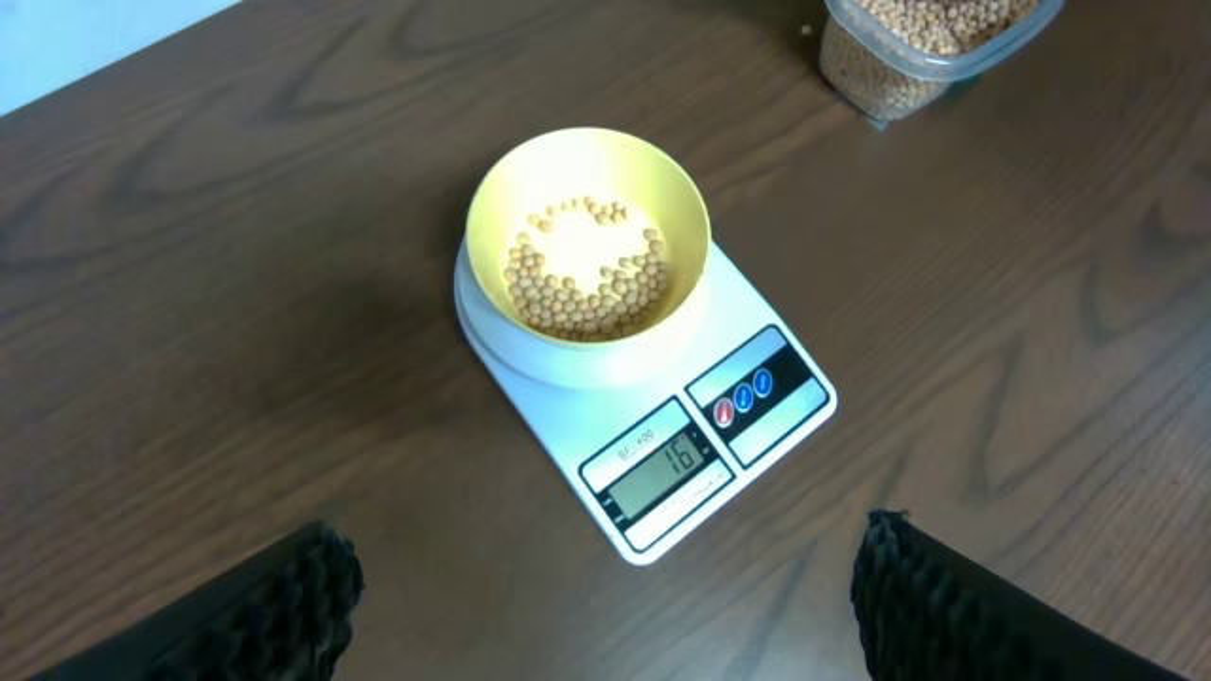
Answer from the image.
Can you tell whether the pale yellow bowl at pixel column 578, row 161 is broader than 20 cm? No
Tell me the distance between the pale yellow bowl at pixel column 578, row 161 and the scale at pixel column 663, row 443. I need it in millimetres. Estimated: 159 mm.
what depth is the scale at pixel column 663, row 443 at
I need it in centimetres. The scale at pixel column 663, row 443 sits about 33.2 cm away.
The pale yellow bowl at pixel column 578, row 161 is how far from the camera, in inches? Its depth is about 13.1 in.
